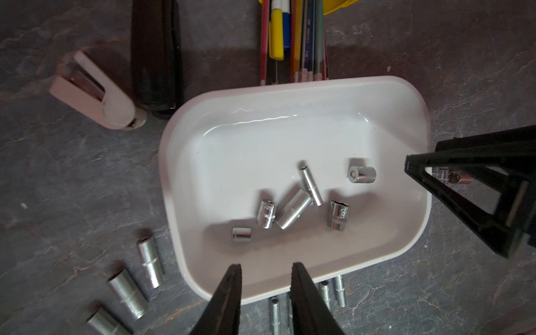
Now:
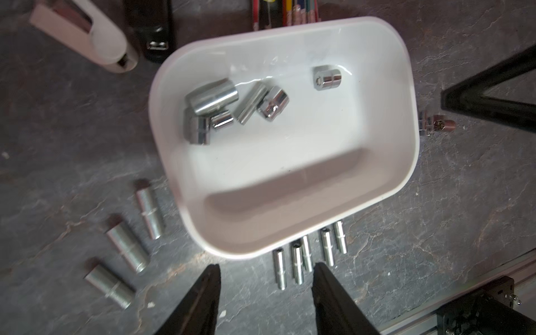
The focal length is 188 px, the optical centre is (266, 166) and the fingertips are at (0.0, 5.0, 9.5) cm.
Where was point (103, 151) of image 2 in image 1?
[111, 202]
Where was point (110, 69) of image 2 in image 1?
[120, 129]
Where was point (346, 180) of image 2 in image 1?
[350, 227]
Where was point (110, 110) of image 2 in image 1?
[118, 164]
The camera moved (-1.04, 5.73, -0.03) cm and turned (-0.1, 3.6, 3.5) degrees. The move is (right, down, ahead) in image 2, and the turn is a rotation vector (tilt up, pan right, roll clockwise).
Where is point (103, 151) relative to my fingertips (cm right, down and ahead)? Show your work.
Same point in image 1: (111, 202)
Lens distortion: small
Corrected for the turn = (111, 202) rotated by (0.1, -3.6, -3.5) degrees = (93, 214)
Disparity in y = 214 - 151 = 63 px
Pixels from centre = 214 - 166 = 48 px
Depth = (focal length · move down - pixels from centre · move ahead) / disparity = (188 · 5.73 - 48 · (-0.03)) / 63 = (1077.24 - (-1.44)) / 63 = 1078.68 / 63 = 17.1 cm
Right of the camera = (x - centre x) · depth / focal length = (103 - 266) · 17.1 / 188 = -14.8 cm
Down from the camera = (y - centre y) · depth / focal length = (151 - 166) · 17.1 / 188 = -1.4 cm
Offset = (right, down, depth) - fingertips = (-14.8, -1.4, 17.1) - (0.0, 5.0, 9.5) = (-14.8, -6.4, 7.6) cm
Would the fingertips close on that exact spot? no
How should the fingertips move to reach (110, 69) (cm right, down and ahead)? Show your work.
Same point in image 1: (120, 129)
Lens distortion: small
Corrected for the turn = (120, 129) rotated by (0.1, -3.6, -3.5) degrees = (98, 137)
Disparity in y = 137 - 69 = 68 px
Pixels from centre = 137 - 166 = -29 px
Depth = (focal length · move down - pixels from centre · move ahead) / disparity = (188 · 5.73 - (-29) · (-0.03)) / 68 = (1077.24 - 0.87) / 68 = 1076.37 / 68 = 15.8 cm
Right of the camera ≈ -13.1 cm
Down from the camera ≈ -7.7 cm
Offset = (right, down, depth) - fingertips = (-13.1, -7.7, 15.8) - (0.0, 5.0, 9.5) = (-13.1, -12.7, 6.3) cm
Would the fingertips close on that exact spot? no
